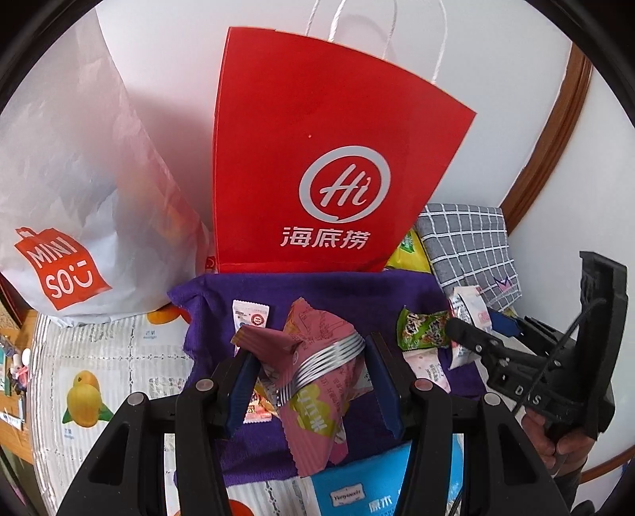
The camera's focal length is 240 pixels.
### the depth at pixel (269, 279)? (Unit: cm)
27.2

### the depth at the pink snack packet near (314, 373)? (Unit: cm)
8.6

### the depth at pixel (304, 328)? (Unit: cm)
11.7

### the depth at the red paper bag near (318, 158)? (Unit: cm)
17.3

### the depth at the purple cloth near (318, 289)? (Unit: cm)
30.0

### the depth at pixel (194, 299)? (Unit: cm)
22.9

